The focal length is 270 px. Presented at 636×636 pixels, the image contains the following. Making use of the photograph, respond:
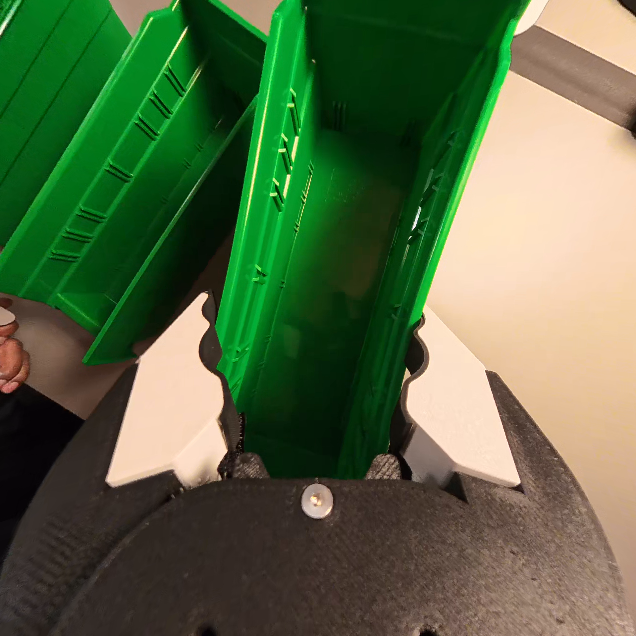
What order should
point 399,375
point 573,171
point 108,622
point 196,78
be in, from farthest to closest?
point 573,171 → point 196,78 → point 399,375 → point 108,622

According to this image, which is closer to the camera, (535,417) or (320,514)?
(320,514)

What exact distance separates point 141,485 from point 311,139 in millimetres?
210

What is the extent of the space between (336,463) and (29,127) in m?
0.411

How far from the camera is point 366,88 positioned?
166mm

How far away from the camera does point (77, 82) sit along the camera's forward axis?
10.17 inches

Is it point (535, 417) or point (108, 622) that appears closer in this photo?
point (108, 622)

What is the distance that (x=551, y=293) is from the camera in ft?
0.910

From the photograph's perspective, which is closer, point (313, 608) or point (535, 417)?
point (313, 608)

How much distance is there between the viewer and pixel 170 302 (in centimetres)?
27.9

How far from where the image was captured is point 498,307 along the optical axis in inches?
11.11

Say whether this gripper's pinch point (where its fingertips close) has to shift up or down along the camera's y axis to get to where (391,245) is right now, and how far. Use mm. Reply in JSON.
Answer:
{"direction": "up", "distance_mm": 40}

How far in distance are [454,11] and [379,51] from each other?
0.124ft

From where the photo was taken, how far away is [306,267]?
207 millimetres

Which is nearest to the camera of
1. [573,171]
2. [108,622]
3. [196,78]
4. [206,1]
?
[108,622]

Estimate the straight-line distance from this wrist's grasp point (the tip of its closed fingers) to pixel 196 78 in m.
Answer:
0.247

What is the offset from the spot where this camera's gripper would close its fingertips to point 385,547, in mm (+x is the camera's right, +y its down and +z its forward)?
(13, 53, -108)

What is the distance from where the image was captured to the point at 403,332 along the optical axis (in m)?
0.120

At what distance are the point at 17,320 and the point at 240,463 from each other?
43.6cm

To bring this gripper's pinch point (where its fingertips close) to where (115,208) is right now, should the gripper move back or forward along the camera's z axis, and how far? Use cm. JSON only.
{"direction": "forward", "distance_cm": 10.2}

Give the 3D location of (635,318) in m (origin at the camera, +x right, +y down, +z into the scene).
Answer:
(0.324, 0.001, 0.272)

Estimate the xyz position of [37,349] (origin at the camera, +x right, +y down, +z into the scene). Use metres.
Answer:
(-0.340, 0.038, 0.324)

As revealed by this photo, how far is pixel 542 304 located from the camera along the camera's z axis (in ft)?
0.914

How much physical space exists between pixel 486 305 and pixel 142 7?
49.3 cm

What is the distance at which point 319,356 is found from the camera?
21.1cm

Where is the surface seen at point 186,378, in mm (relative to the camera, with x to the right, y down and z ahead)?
(-40, 18, 80)

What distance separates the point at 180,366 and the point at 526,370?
0.333m
